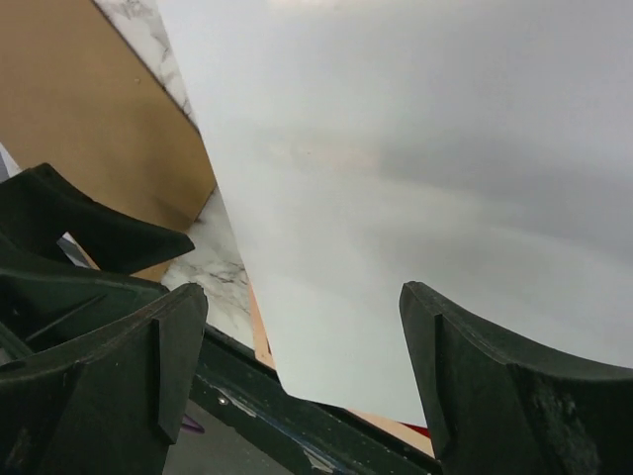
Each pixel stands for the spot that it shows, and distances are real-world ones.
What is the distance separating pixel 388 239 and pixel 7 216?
0.243m

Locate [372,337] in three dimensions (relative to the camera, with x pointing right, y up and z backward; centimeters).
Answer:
(3.3, -6.2, -24.4)

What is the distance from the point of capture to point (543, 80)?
6.04 inches

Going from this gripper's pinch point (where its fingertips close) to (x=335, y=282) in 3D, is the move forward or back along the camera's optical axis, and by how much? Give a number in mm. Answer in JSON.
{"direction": "forward", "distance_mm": 93}

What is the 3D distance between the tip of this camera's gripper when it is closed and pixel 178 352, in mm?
51

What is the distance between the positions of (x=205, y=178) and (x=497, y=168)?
0.203 m

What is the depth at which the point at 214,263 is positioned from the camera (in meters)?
0.340

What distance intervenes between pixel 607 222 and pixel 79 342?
0.630 ft

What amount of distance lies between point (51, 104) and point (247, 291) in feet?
0.931

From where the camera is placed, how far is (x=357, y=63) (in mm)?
194

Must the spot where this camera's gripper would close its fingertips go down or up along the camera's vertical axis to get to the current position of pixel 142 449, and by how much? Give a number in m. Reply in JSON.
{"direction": "down", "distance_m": 0.032}

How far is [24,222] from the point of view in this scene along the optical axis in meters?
0.257

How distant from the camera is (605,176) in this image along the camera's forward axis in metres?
0.154

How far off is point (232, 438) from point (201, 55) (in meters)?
0.425

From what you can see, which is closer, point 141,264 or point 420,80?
point 420,80

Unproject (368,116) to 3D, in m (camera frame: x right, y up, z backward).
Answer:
(0.026, 0.064, -0.202)

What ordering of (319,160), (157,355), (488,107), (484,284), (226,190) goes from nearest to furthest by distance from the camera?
(157,355)
(488,107)
(484,284)
(319,160)
(226,190)

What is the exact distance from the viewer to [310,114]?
0.220 m

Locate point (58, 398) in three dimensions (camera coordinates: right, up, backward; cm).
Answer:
(-4.4, -2.7, -6.4)

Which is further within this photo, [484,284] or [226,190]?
[226,190]

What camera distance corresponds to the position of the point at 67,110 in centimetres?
37.3

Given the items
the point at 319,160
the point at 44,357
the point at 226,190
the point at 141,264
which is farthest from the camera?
the point at 141,264

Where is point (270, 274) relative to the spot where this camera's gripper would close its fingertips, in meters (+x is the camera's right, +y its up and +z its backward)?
(-0.027, -0.004, -0.118)

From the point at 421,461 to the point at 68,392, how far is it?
11.65 inches

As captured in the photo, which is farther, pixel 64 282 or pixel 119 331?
pixel 64 282

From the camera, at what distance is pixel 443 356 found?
100 millimetres

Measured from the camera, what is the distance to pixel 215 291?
35.8cm
